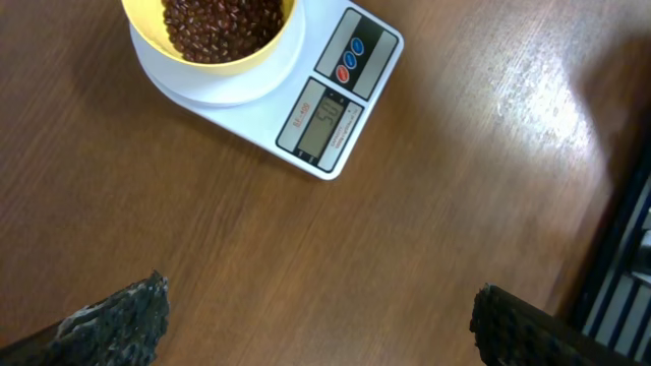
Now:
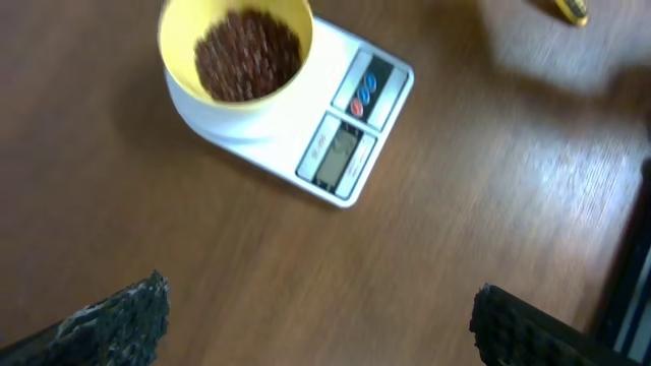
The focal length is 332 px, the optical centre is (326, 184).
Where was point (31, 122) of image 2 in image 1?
out of view
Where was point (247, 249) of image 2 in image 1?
[224, 223]
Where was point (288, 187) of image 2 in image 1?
[268, 157]
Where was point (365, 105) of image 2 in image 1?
[352, 71]
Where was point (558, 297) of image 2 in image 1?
[538, 272]
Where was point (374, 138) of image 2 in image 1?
[361, 107]
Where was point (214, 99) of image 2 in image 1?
[185, 57]
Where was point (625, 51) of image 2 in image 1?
[618, 24]
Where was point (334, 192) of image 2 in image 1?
[316, 164]
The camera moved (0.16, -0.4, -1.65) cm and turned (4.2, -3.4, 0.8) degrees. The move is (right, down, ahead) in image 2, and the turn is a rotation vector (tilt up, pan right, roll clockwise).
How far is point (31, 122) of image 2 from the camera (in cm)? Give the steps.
In image 1: out of view, so can't triangulate
Depth by eye: about 32.8 cm
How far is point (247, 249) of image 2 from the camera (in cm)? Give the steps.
In image 1: (224, 223)
Lens distortion: small
With the camera's turn undone = (224, 223) rotated by (-4.2, 3.4, -0.8) degrees = (245, 248)
Parallax in x = 245 - 247 = -2 px, too small to triangulate
Depth by eye: about 31.5 cm
